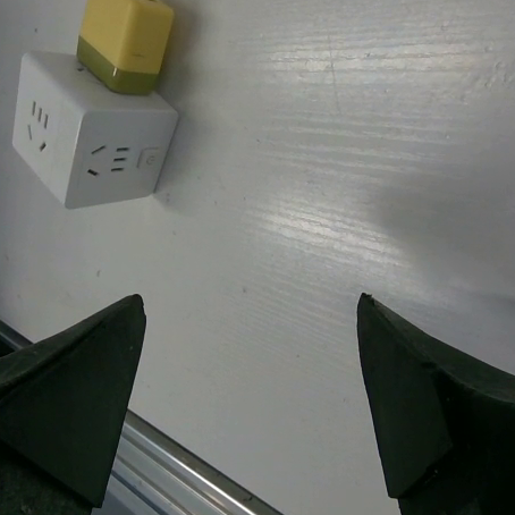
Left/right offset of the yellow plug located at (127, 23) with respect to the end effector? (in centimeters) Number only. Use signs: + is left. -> +6.0
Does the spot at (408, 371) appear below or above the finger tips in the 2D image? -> Below
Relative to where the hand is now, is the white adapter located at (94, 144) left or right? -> left
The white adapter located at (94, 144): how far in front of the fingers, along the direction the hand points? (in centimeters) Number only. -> 9.7
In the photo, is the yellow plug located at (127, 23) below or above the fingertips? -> Above
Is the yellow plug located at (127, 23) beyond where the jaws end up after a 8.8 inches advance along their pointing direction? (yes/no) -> No
